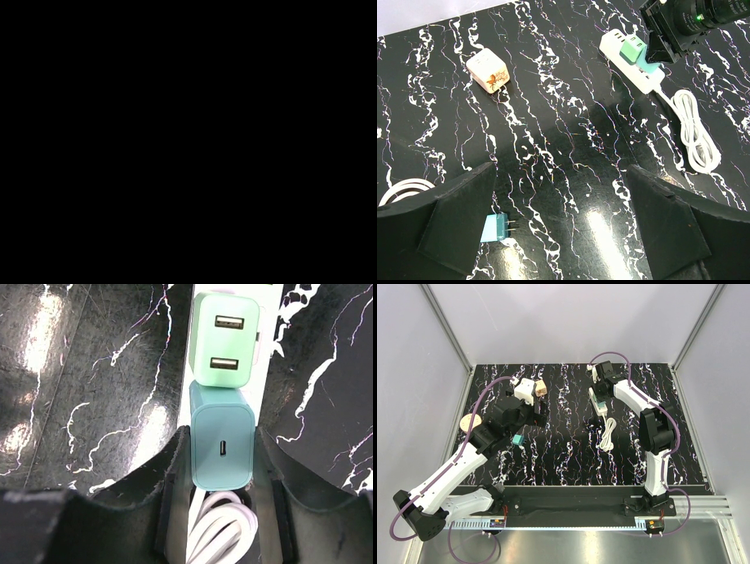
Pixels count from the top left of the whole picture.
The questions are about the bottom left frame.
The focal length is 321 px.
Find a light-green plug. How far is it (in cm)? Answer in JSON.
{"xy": [224, 340], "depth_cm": 13.7}
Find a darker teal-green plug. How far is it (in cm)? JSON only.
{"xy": [221, 446], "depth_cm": 13.9}
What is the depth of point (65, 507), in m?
0.033
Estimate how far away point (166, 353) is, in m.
0.211
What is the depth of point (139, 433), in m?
0.224
